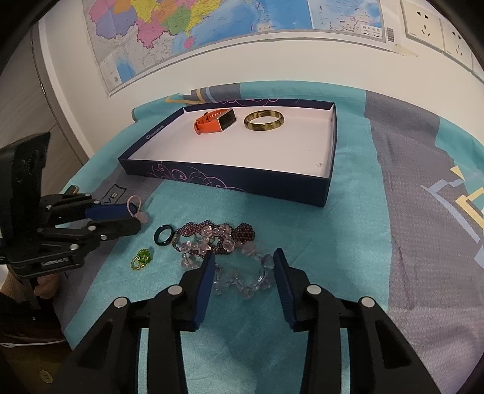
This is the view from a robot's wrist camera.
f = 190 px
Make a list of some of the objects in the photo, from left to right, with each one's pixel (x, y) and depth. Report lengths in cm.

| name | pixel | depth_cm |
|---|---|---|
| green beaded ring | [143, 257] | 14.4 |
| orange smartwatch | [219, 120] | 25.6 |
| dark red beaded bracelet | [223, 238] | 14.5 |
| gold patterned bangle | [271, 126] | 24.1 |

